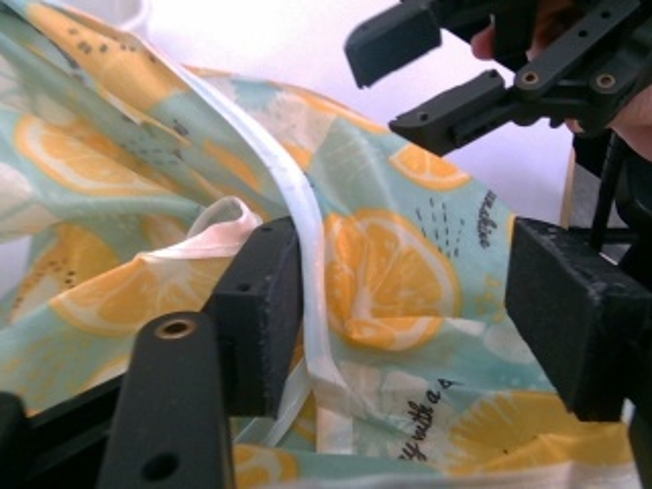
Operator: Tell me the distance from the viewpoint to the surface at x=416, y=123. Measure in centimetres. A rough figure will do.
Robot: 14 centimetres
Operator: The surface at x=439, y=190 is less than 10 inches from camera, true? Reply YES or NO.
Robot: YES
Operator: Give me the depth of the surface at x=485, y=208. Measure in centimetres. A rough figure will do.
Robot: 14 centimetres
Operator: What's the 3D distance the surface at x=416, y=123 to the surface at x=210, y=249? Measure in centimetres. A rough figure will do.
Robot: 7 centimetres
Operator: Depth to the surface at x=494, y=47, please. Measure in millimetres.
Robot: 193 millimetres
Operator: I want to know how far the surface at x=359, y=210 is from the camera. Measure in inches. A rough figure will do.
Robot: 5 inches
